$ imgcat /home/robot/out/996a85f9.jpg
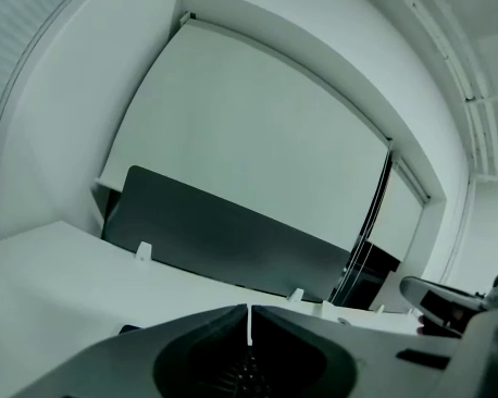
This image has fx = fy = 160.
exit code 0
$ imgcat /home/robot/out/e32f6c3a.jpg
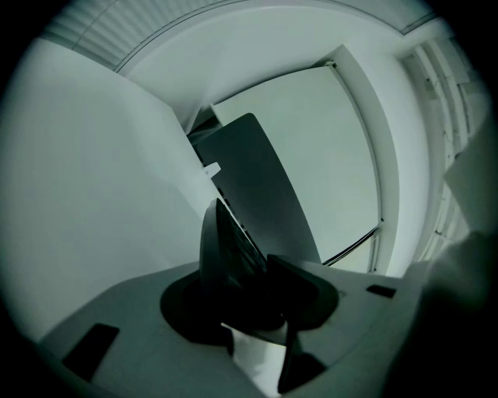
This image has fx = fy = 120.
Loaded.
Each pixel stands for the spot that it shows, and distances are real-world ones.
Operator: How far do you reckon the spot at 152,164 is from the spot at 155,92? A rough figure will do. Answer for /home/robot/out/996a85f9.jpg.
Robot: 284mm.
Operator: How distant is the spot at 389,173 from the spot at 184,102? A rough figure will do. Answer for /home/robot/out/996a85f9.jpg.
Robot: 1225mm.
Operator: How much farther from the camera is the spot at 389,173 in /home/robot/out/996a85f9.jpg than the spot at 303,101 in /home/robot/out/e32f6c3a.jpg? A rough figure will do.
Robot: 429mm.
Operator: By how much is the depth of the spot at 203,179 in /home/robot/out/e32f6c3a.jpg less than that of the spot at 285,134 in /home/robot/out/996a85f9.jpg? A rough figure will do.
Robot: 297mm.
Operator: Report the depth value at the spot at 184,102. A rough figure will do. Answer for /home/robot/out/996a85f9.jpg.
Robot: 565mm.
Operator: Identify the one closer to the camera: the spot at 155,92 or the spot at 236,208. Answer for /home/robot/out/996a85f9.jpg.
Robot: The spot at 236,208.
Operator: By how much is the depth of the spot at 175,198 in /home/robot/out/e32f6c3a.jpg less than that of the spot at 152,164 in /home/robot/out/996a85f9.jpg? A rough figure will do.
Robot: 344mm.
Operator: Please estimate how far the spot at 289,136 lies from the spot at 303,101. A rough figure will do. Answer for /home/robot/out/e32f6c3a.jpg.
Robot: 219mm.
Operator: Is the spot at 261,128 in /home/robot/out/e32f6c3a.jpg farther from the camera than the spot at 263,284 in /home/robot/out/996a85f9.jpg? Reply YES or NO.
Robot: NO.
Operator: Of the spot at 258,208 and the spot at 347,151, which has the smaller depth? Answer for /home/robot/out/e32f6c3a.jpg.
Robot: The spot at 258,208.
